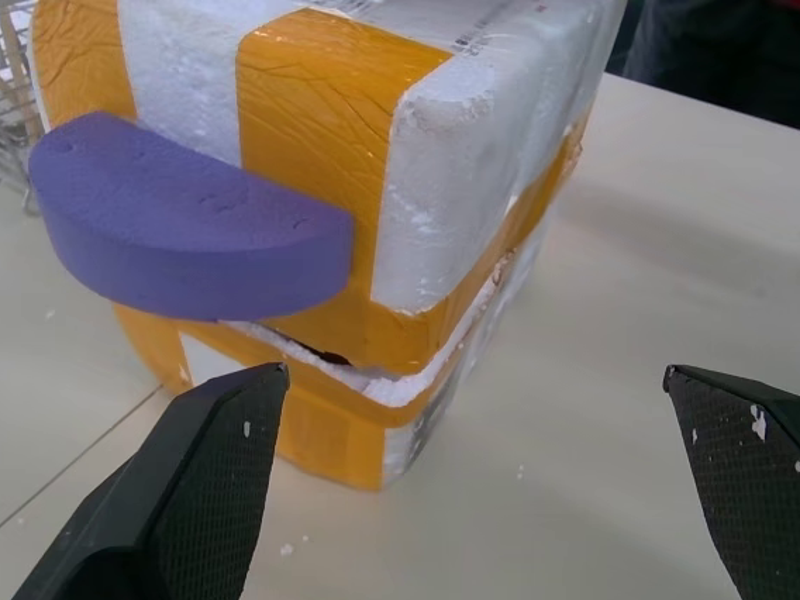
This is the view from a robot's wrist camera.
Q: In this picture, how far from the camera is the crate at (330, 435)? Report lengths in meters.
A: Approximately 0.249 m.
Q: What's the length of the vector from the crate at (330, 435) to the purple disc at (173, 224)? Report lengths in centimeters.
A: Approximately 14.1 cm.
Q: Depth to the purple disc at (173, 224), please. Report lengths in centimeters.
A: Approximately 12.7 cm.
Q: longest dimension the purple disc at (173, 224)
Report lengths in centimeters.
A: Approximately 7.7 cm.
